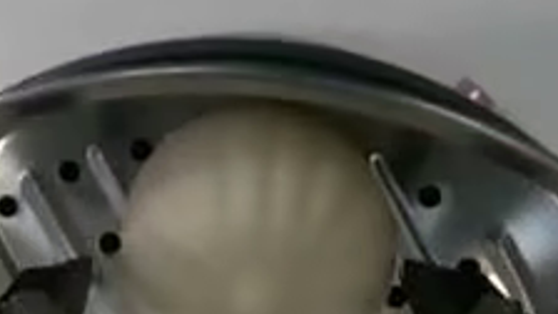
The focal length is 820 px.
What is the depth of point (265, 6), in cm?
38.3
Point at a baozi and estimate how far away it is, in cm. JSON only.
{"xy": [247, 233], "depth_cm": 19.8}
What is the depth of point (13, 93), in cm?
17.2
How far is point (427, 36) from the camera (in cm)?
37.9
